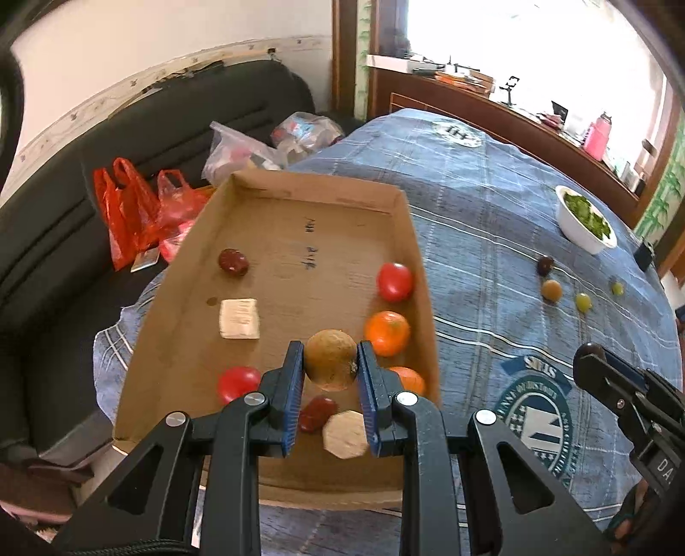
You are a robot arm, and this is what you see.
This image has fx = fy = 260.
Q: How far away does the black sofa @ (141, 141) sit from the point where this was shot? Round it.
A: 67 centimeters from the camera.
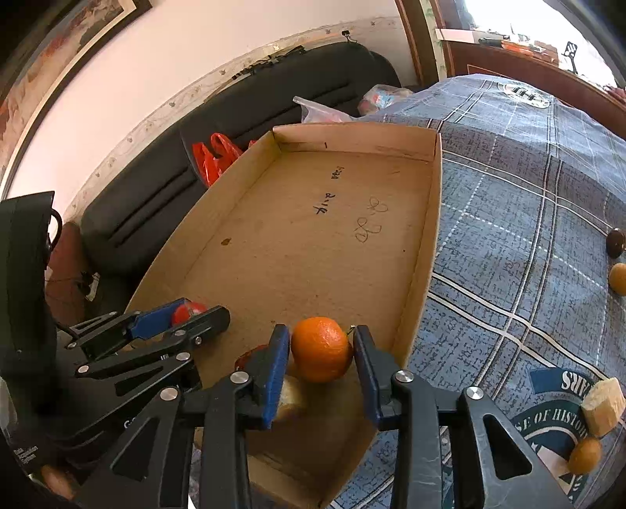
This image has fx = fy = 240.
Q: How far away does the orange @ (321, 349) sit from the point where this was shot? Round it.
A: 10 centimeters from the camera.
